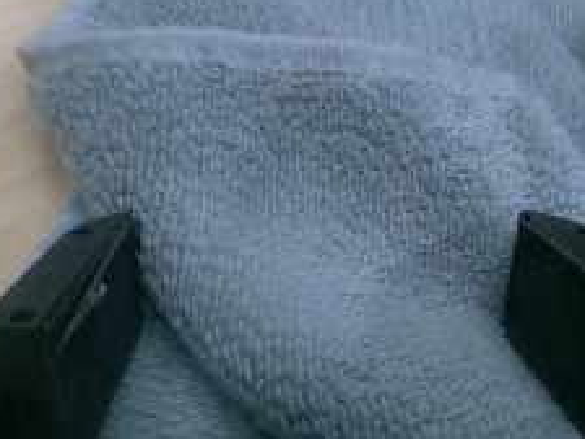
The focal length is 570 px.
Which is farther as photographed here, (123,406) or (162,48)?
(162,48)

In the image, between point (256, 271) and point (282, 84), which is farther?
point (282, 84)

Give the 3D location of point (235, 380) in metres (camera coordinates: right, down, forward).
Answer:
(-0.009, 0.024, 0.085)

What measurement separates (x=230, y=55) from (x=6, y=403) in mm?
76

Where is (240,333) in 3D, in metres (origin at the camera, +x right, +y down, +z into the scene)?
(-0.008, 0.018, 0.087)

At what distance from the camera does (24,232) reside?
0.114 meters

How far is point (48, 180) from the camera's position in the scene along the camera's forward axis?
0.365 ft

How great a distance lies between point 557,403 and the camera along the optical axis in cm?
8.7

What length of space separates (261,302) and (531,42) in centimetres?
12.6

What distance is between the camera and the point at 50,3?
0.150 metres

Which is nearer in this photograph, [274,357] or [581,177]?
[274,357]

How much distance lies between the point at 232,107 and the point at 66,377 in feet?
0.198

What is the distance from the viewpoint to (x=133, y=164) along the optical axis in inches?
3.84

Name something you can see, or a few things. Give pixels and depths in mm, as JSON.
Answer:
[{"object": "towel", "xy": [396, 224], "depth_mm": 107}]

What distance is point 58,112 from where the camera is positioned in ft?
0.333

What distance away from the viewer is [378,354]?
0.284 ft

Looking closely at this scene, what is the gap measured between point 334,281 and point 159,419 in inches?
1.39

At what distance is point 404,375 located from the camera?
0.085 meters
